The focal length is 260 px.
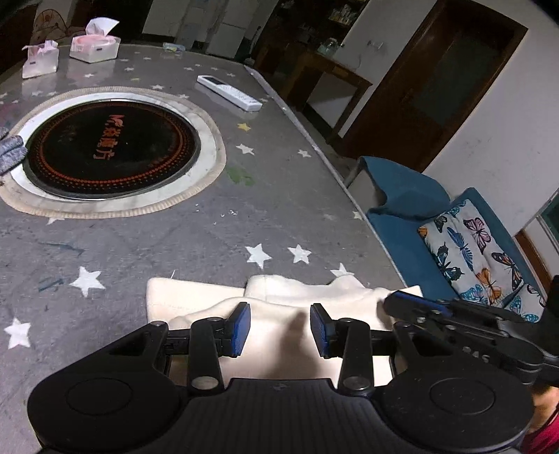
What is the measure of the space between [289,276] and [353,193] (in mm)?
1012

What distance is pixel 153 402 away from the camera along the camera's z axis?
48 mm

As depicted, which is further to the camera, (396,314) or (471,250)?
(471,250)

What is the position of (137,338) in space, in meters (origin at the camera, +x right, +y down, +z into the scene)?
(-0.052, 0.034, 0.079)

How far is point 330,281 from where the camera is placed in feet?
0.81

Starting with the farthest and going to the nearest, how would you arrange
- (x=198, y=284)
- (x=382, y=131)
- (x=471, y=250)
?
1. (x=382, y=131)
2. (x=471, y=250)
3. (x=198, y=284)

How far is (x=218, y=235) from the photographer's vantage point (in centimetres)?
22.4

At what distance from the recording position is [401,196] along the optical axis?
101.5 cm

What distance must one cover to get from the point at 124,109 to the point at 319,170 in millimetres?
318

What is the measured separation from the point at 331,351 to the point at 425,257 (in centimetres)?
117.3

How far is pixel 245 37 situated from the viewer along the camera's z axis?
127.99 inches

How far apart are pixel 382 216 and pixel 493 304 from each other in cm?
82.3

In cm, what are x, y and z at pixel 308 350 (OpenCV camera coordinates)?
(1.8, 7.0, 16.3)

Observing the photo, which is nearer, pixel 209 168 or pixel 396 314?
pixel 396 314

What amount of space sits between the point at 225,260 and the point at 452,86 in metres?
2.22

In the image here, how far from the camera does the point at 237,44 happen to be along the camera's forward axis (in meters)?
3.22

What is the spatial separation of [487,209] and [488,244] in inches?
9.06

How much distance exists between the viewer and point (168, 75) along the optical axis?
1.382 ft

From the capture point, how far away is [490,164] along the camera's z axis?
119.3 cm

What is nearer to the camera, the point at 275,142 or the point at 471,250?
the point at 275,142

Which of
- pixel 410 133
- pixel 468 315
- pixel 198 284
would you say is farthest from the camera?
pixel 410 133

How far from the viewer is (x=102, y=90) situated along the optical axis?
0.977ft

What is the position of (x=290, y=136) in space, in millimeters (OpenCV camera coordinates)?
(17, -195, 436)
